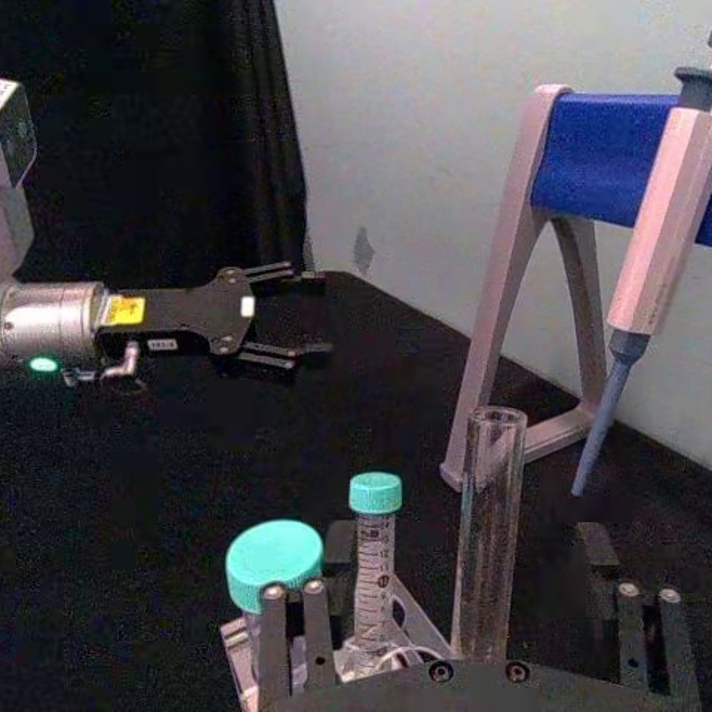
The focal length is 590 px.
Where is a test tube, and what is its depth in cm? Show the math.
Location: (487, 522)
Endpoints: (458, 531), (517, 536)
Span in pixels = √((517 − 458)² + (536 − 531)²) = 59 px
True span ≈ 1.8 cm
Depth = focal length × true span / span in pixels = 590 × 1.8 / 59 = 18.0 cm
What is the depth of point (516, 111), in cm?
53.1
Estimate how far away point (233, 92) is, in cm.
91.0
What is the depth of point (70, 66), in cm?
80.7
